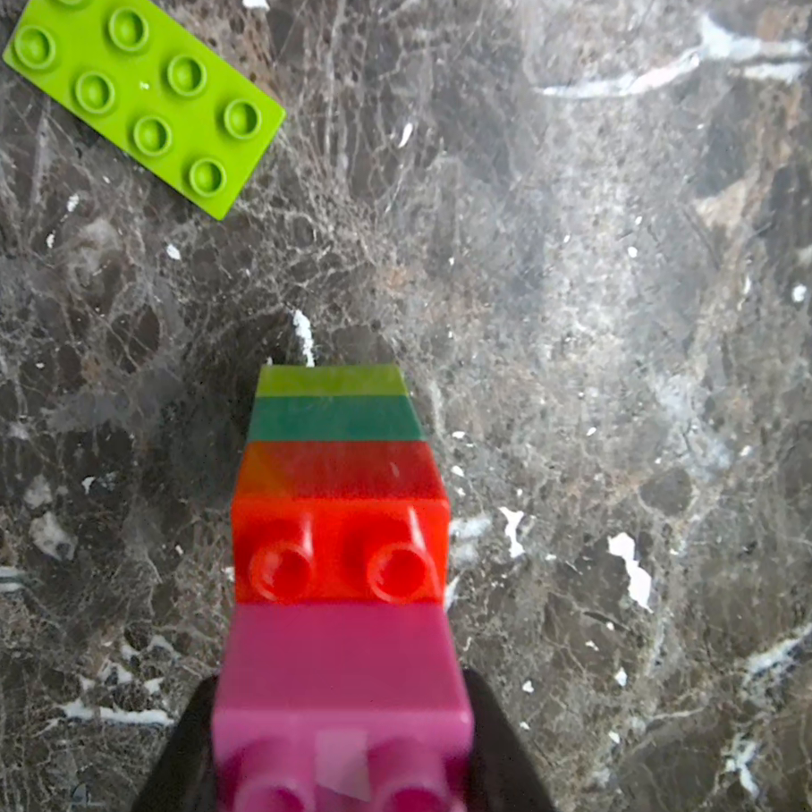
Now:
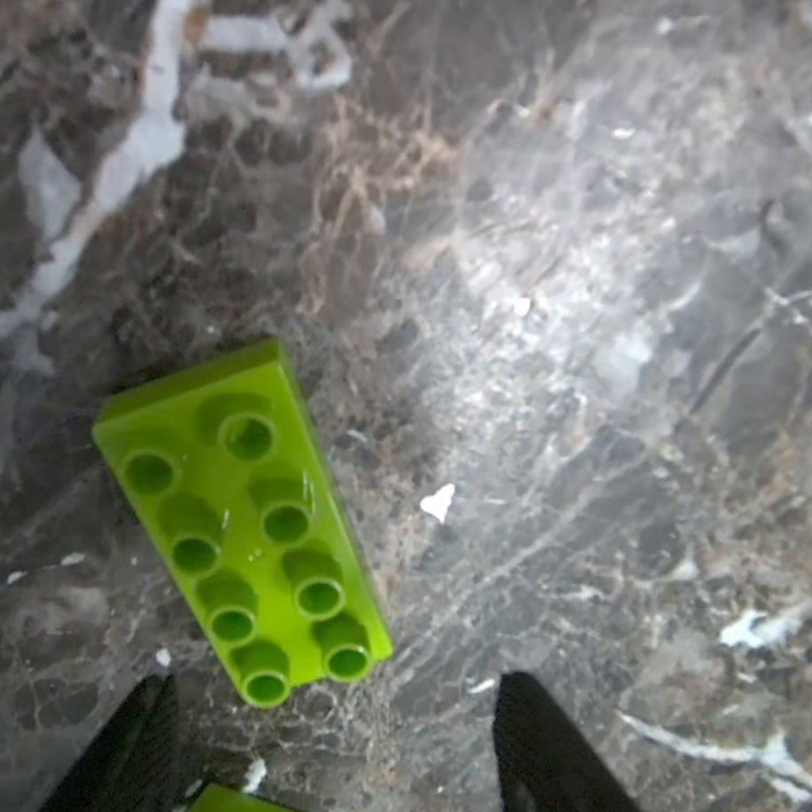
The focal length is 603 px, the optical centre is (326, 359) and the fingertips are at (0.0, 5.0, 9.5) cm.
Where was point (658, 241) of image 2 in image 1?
out of view
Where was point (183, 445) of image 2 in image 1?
[44, 18]
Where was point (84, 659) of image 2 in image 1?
[128, 285]
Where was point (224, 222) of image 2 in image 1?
out of view
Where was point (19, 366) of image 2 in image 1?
out of view
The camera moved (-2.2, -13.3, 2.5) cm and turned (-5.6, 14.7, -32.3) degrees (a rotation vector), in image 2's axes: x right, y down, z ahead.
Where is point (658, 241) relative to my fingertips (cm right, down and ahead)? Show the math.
Same point in image 1: out of view, so can't triangulate
Depth by eye ≈ 9.7 cm
Right of the camera = (x - centre x) * depth / focal length = (658 - 326) * 9.7 / 603 = 5.3 cm
Down from the camera = (y - centre y) * depth / focal length = (241 - 359) * 9.7 / 603 = -1.9 cm
Offset = (right, down, depth) - fingertips = (5.3, -1.9, 9.7) - (0.0, 5.0, 9.5) = (5.3, -6.9, 0.2) cm
If I closed now, would that point be between the fingertips? no
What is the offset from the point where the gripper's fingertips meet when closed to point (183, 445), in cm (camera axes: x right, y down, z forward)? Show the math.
Same point in image 1: (44, 18)
Lens distortion: small
Corrected for the turn = (44, 18) rotated by (5.6, -14.7, 32.3) degrees = (115, -282)
Shift in y = -282 - 445 = -727 px
Pixels from centre = -282 - 359 = -641 px
Depth = (focal length * move down - pixels from centre * move ahead) / shift = (603 * (-13.3) - (-641) * 2.5) / (-727) = (-8019.9 - (-1602.5)) / (-727) = -6417.4 / (-727) = 8.8 cm
Right of the camera = (x - centre x) * depth / focal length = (183 - 326) * 8.8 / 603 = -2.1 cm
Down from the camera = (y - centre y) * depth / focal length = (445 - 359) * 8.8 / 603 = 1.3 cm
Offset = (right, down, depth) - fingertips = (-2.1, 1.3, 8.8) - (0.0, 5.0, 9.5) = (-2.1, -3.7, -0.7) cm
If I closed now, would that point be between the fingertips? no
